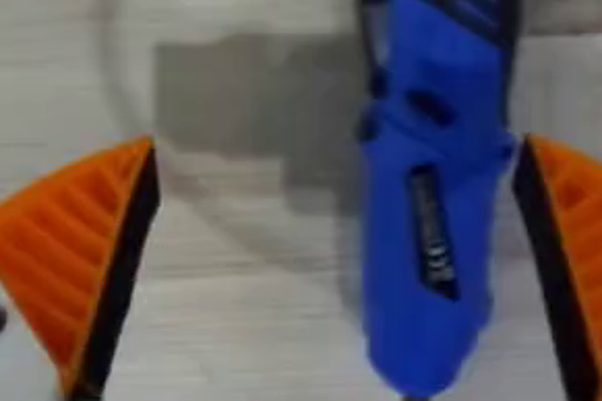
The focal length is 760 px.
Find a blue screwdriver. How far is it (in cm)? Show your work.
Pixel: (439, 9)
Opposite edges: (360, 127), (505, 127)
Size in the image = 505 - 360 = 145 px
Real size ≈ 4.9 cm
Depth = focal length * real size / size in the image = 760 * 4.9 / 145 = 25.7 cm
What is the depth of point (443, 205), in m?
0.25
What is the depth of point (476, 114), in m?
0.25
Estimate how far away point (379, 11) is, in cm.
25.2
